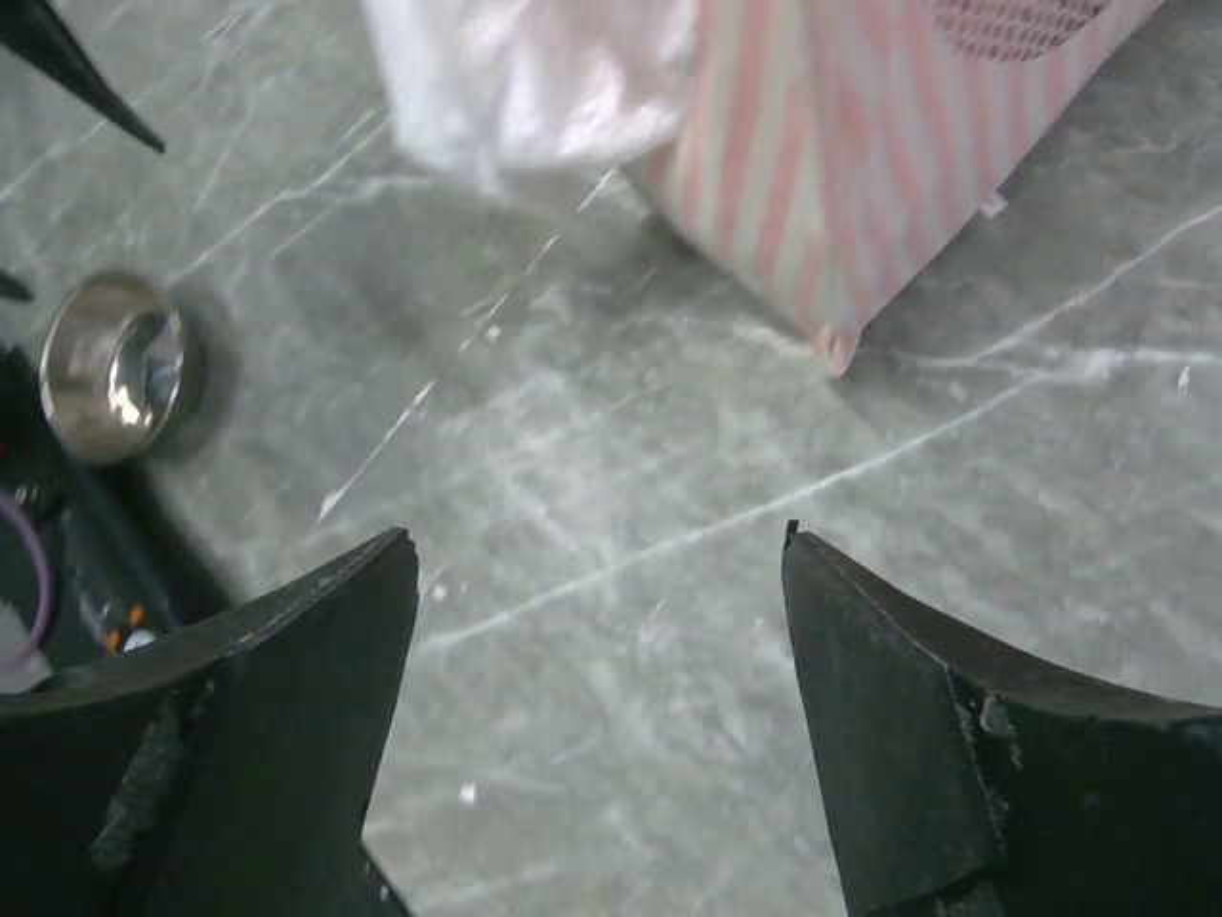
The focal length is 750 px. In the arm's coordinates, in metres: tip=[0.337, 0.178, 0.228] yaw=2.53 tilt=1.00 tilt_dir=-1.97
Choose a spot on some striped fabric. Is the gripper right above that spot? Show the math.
Striped fabric: pixel (854, 125)
Where the gripper would land: (767, 533)
Error right in the picture: about 0.049 m
Error up in the picture: about 0.122 m
Picture right, in the arm's axes = (cos(yaw), sin(yaw)) = (cos(2.53), sin(2.53)) = (-0.819, 0.574)
Picture up, in the arm's axes = (-sin(yaw), cos(yaw)) = (-0.574, -0.819)
Move = error right * picture right + error up * picture up = 0.049 * (-0.819, 0.574) + 0.122 * (-0.574, -0.819) = (-0.110, -0.072) m
Target = tip + move = (0.337, 0.178) + (-0.110, -0.072) = (0.227, 0.106) m
Distance to move = sqrt((-0.110)^2 + (-0.072)^2) = 0.131 m
Lined up (within 0.02 m)? 0.131 >= 0.02, so no
